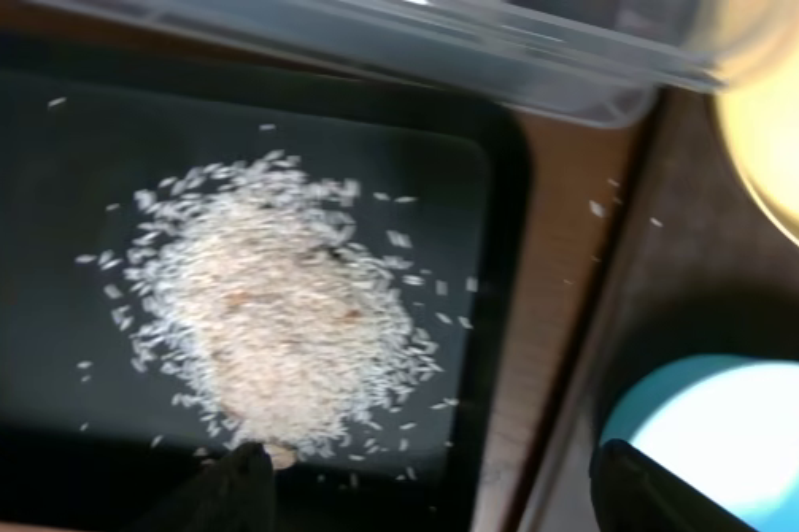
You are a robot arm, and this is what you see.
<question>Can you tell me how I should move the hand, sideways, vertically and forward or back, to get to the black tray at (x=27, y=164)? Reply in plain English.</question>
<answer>170 millimetres to the left, 24 millimetres up and 146 millimetres forward in the gripper frame.</answer>
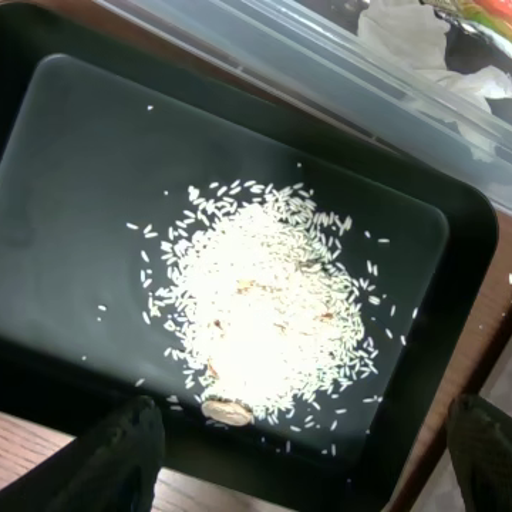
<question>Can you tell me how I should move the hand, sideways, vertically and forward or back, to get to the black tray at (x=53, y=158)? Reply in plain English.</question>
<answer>136 millimetres to the left, 10 millimetres up and 178 millimetres forward in the gripper frame.</answer>
